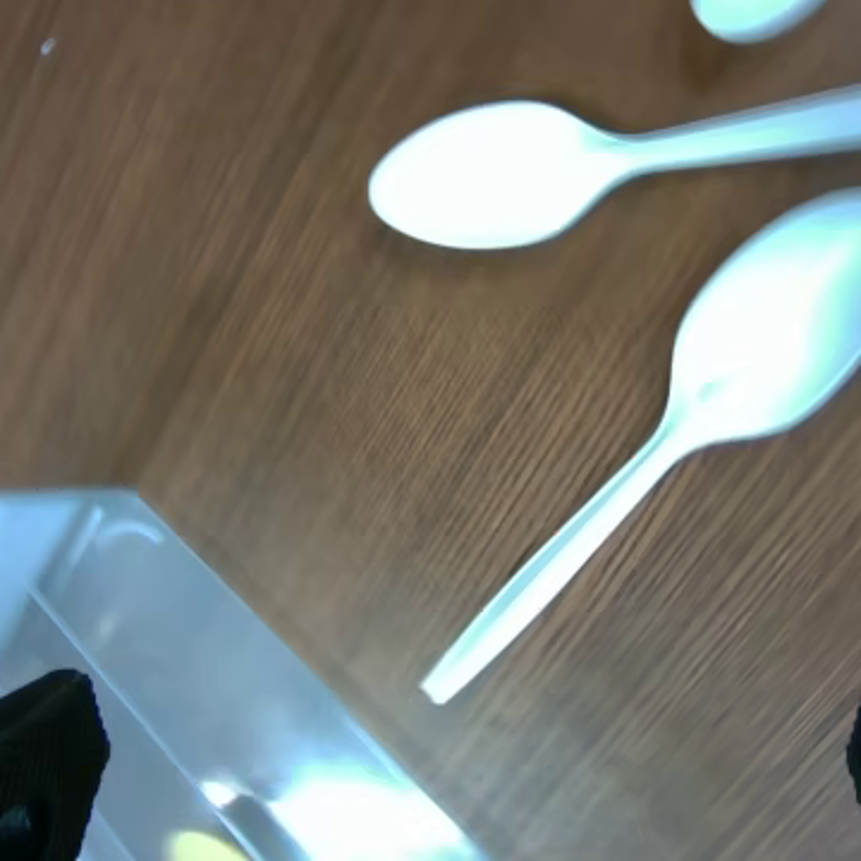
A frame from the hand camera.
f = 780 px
Robot, how far up or down in your own frame do you need to shift to line up with the white spoon at (788, 312)?

Up 2.1 cm.

how far is the white spoon at (788, 312) off the gripper centerline, left or right?

Right 7.1 cm.

Does the TCP fall short of the white spoon at (788, 312) after 20 cm along its heading?

No.

